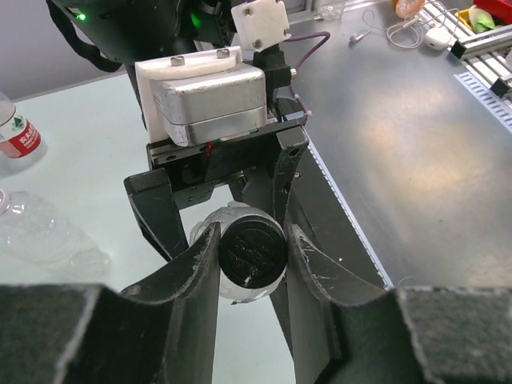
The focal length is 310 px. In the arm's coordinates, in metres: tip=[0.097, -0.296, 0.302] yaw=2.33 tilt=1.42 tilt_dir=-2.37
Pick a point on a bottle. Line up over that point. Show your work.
Bottle: at (38, 236)
Going straight down, the gripper lands at: (254, 231)
Error right in the image ≈ -0.230 m
Error up in the image ≈ 0.063 m
Image right, in the arm's axes = (cos(yaw), sin(yaw)) = (cos(2.33), sin(2.33)) = (-0.688, 0.725)
Image up, in the arm's axes = (-sin(yaw), cos(yaw)) = (-0.725, -0.688)
Move = error right × image right + error up × image up = -0.230 × (-0.688, 0.725) + 0.063 × (-0.725, -0.688) = (0.113, -0.210) m
New position = tip + move = (0.097, -0.296) + (0.113, -0.210) = (0.210, -0.506) m
Distance to move = √(0.113² + (-0.210)²) = 0.238 m
Lined up already (within 0.02 m)? 0.238 ≥ 0.02, so no
